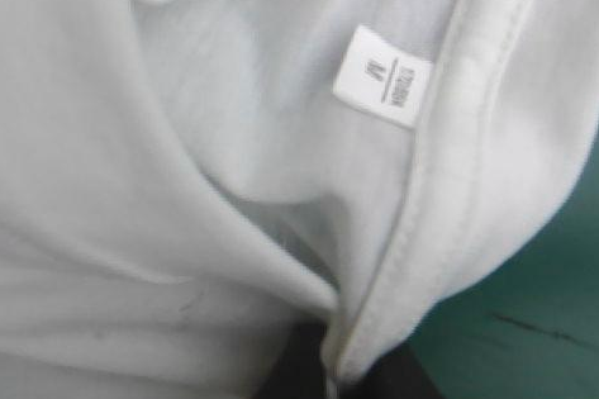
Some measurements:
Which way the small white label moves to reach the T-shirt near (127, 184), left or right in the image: left.
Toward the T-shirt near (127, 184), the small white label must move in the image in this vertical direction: down.
